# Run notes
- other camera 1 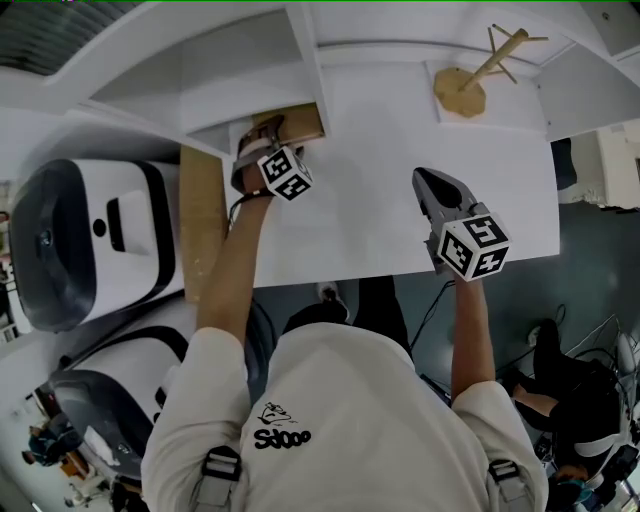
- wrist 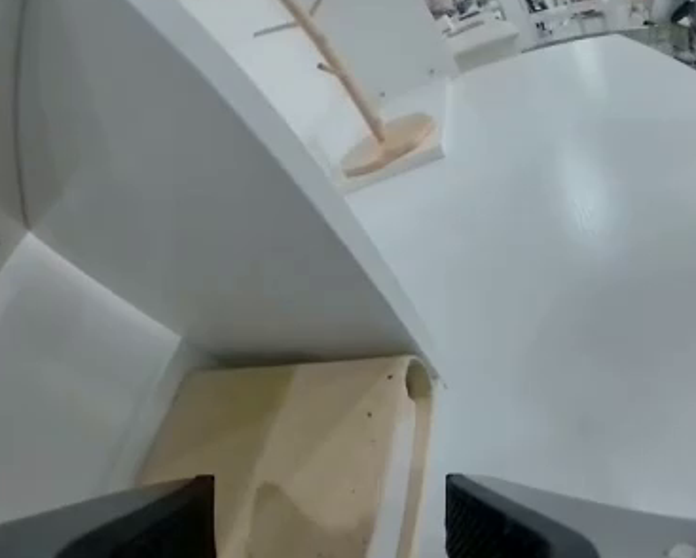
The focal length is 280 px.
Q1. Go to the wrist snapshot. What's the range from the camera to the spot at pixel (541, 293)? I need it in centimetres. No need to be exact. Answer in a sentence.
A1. The spot at pixel (541, 293) is at a depth of 19 centimetres.

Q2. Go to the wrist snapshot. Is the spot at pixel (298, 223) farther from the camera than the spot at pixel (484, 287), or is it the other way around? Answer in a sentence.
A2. Depth comparison of the spot at pixel (298, 223) and the spot at pixel (484, 287): the farther is the spot at pixel (484, 287).

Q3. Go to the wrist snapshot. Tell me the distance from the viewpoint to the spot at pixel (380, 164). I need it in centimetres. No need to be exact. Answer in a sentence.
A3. In camera coordinates, the spot at pixel (380, 164) has a depth of 42 centimetres.

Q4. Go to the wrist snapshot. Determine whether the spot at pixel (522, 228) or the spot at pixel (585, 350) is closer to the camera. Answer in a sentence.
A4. When the spot at pixel (522, 228) and the spot at pixel (585, 350) are compared by distance to the camera, the closer is the spot at pixel (585, 350).

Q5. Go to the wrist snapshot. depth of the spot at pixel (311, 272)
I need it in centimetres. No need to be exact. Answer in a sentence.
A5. The spot at pixel (311, 272) appears at a camera distance of 11 centimetres.

